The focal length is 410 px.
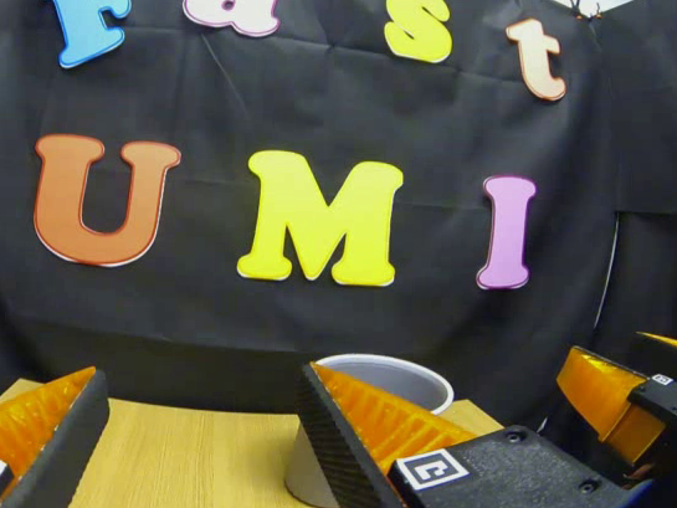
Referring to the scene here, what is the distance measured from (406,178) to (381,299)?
262 millimetres

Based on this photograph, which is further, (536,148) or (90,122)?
(536,148)

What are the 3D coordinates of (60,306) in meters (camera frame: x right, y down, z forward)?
(-0.489, 0.126, 0.577)

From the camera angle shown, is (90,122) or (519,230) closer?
(90,122)

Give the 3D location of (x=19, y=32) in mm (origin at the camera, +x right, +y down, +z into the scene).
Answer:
(-610, -509, 472)

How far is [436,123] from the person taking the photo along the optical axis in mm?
740

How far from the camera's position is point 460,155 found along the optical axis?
0.764 meters

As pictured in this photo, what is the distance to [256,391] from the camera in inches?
28.23

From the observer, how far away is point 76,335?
59.3 centimetres

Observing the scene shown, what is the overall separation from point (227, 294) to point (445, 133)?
549mm

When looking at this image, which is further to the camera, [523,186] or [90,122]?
[523,186]

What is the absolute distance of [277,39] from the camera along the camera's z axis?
62.7cm

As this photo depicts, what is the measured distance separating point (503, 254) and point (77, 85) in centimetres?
95.1

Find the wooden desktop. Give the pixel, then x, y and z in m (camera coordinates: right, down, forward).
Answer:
(215, 489), at (-0.136, 0.391, 0.452)

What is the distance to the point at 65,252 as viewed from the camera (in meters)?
0.569

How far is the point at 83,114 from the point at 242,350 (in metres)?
0.579

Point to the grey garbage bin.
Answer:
(401, 373)

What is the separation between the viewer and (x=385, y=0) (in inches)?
26.55

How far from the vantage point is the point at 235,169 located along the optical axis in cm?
64.6
